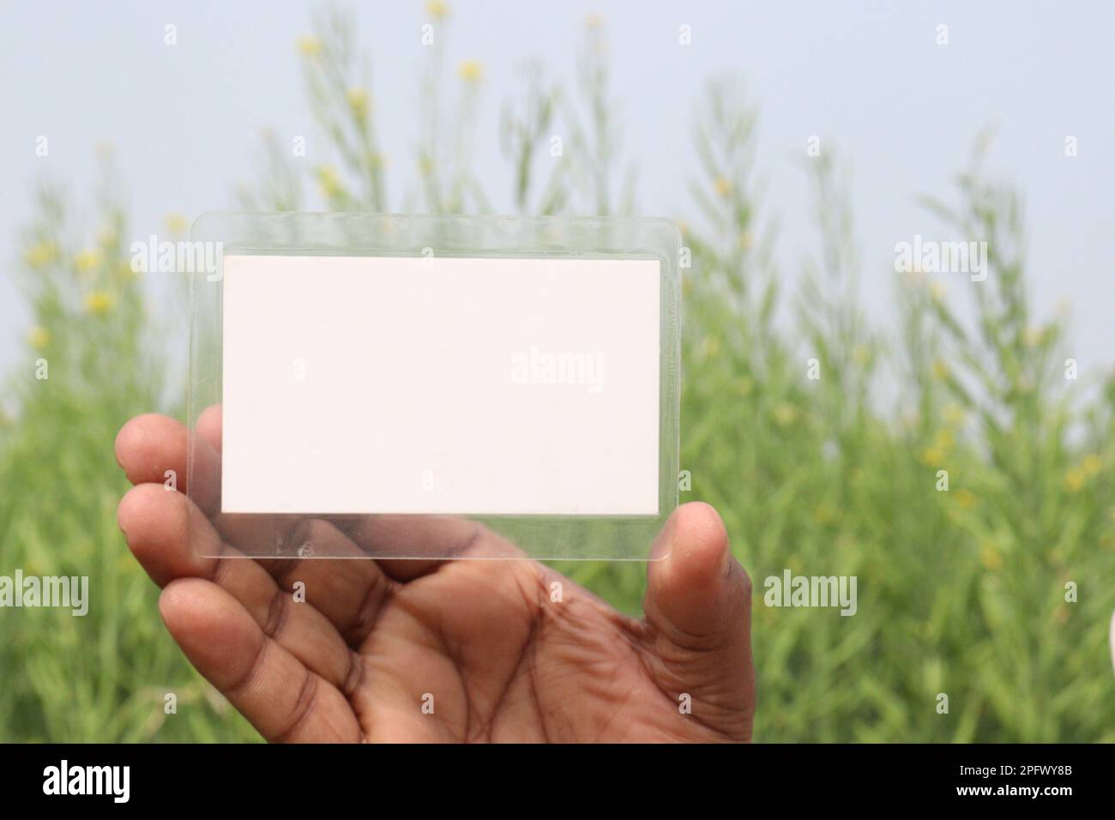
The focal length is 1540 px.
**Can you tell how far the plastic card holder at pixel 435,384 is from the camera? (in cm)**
about 30.3 centimetres

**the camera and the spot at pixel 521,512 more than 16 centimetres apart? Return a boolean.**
true

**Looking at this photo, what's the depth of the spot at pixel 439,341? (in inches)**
about 11.9 inches

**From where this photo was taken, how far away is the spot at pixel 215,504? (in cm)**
about 30.3 centimetres

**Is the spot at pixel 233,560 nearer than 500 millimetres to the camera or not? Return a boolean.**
true

